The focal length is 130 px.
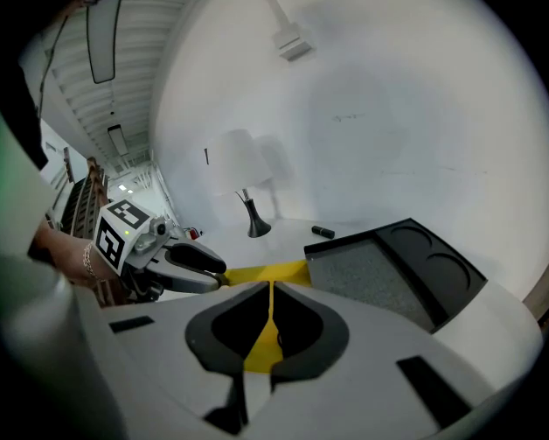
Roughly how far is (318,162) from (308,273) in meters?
0.315

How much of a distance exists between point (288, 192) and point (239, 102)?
0.423 m

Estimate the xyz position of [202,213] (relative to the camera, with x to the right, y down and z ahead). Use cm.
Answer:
(-77.4, -7.3, 130.8)

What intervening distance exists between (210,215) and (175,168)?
0.850 metres

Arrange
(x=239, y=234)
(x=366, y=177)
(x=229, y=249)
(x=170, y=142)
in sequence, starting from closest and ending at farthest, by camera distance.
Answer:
(x=366, y=177) → (x=229, y=249) → (x=239, y=234) → (x=170, y=142)

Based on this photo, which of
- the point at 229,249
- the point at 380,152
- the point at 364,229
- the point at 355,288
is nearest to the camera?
the point at 355,288

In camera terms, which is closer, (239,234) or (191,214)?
(239,234)

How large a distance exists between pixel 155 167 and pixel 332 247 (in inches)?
161.43

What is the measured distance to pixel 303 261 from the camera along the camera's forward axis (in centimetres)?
26.4

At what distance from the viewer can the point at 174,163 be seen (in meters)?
1.262

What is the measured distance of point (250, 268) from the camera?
0.941 feet

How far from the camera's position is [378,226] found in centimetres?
34.1

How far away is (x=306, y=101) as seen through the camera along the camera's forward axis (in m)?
0.291

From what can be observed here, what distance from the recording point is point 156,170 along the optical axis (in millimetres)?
2396

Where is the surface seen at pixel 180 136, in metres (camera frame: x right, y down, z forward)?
(-0.812, -0.715, 0.873)

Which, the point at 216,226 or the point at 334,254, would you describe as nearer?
the point at 334,254

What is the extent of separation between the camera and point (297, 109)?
1.049 feet

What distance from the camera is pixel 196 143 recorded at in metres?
0.754

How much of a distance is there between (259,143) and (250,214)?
0.926 feet

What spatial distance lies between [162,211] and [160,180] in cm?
178.4

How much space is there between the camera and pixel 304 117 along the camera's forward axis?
322 mm

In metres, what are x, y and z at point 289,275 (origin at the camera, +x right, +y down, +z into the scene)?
(0.034, 0.124, 0.284)

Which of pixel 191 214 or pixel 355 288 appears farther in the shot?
pixel 191 214
